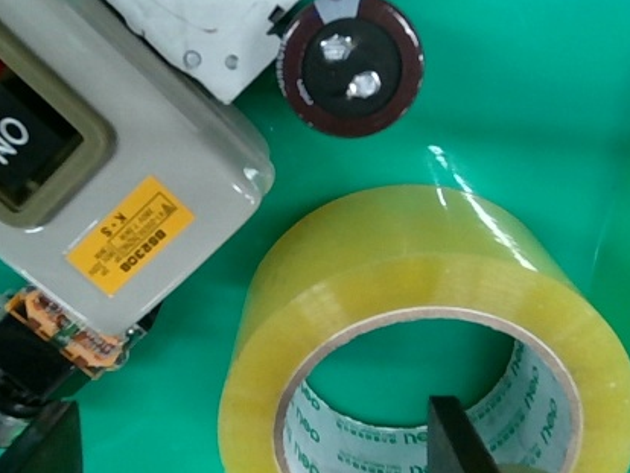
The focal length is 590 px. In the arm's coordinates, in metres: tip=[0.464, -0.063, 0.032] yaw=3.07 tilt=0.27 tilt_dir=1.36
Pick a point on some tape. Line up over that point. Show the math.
Tape: at (429, 353)
Where the gripper would land: (257, 410)
Gap right in the image ≈ 0.056 m
Gap up in the image ≈ -0.010 m (measured in the arm's xy plane; from this camera angle, the point appears above the landing spot)
Image right, in the arm's axes = (cos(yaw), sin(yaw)) = (cos(3.07), sin(3.07)) = (-0.997, 0.072)
Image up, in the arm's axes = (-sin(yaw), cos(yaw)) = (-0.072, -0.997)
Move = gap right * image right + gap up * image up = 0.056 * (-0.997, 0.072) + (-0.010) * (-0.072, -0.997) = (-0.055, 0.014) m
Goal = tip + move = (0.464, -0.063) + (-0.055, 0.014) = (0.409, -0.049) m
Length of the move = sqrt((-0.055)^2 + 0.014^2) = 0.057 m
Lined up before the move (within 0.02 m)? 0.057 >= 0.02, so no
